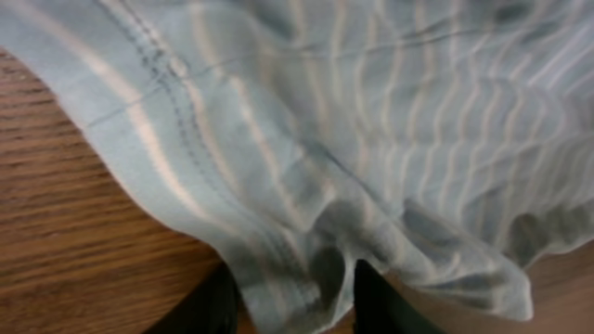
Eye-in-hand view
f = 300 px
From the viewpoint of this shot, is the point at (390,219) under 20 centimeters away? Yes
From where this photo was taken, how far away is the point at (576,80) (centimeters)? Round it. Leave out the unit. 11
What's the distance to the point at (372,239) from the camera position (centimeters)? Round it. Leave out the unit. 10
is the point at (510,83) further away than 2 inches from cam Yes
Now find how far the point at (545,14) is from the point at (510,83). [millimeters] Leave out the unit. 20
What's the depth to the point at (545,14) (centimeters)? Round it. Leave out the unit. 9
